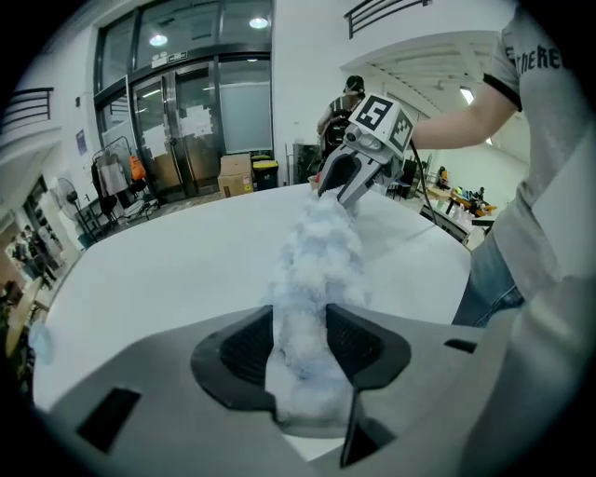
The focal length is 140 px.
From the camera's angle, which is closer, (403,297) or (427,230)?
(403,297)

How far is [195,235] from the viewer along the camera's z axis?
26.2cm

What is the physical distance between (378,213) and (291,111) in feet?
8.934

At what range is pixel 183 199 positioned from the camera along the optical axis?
2372 millimetres

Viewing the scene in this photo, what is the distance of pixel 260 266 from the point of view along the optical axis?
0.201 metres

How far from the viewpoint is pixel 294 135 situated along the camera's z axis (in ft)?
7.466

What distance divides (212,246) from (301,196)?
297 mm

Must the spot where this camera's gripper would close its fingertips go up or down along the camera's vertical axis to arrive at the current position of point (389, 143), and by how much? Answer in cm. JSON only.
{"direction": "up", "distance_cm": 18.6}

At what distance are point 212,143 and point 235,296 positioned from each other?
3.005 m

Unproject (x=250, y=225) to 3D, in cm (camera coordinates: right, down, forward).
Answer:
(-10.2, -2.4, 29.0)

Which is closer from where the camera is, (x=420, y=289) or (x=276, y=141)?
(x=420, y=289)

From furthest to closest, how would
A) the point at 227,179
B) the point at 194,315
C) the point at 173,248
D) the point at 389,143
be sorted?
the point at 227,179 → the point at 173,248 → the point at 389,143 → the point at 194,315

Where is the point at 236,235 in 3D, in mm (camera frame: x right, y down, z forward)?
(-123, -3, 262)

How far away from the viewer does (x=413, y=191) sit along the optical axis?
10.286 ft

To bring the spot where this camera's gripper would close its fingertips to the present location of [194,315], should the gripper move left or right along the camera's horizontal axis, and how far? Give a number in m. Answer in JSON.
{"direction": "left", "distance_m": 0.135}

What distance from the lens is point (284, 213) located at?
1.103 ft

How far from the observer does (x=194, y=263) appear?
0.199 m

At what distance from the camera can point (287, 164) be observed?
7.797 feet

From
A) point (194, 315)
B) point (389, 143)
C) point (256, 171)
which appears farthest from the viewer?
point (256, 171)

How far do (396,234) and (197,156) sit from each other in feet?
10.291

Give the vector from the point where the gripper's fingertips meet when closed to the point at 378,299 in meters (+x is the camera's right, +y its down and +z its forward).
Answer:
(0.099, 0.031, 0.057)

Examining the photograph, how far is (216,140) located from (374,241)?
3012mm

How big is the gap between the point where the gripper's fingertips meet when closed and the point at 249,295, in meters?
0.091

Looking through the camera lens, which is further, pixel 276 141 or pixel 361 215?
pixel 276 141

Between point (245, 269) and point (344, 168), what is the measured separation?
25.2cm

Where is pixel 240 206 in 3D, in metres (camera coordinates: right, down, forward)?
(-0.166, -0.087, 0.378)

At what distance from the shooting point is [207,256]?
0.699ft
